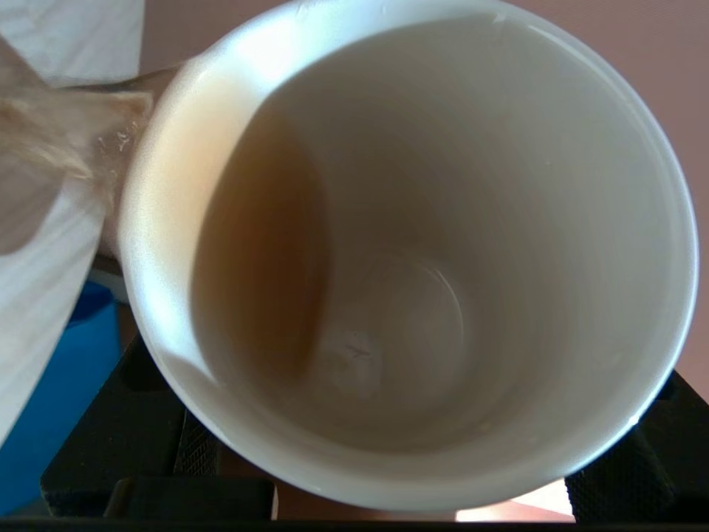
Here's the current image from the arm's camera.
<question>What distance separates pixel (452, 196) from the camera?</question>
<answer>About 108 millimeters.</answer>
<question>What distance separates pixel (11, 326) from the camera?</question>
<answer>About 219 millimeters.</answer>
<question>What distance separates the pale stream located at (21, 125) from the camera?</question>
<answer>About 205 millimeters.</answer>
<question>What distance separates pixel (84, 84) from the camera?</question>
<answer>About 236 millimeters.</answer>
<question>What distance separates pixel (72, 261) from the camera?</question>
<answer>About 252 millimeters.</answer>
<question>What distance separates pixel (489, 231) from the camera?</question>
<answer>About 107 millimeters.</answer>
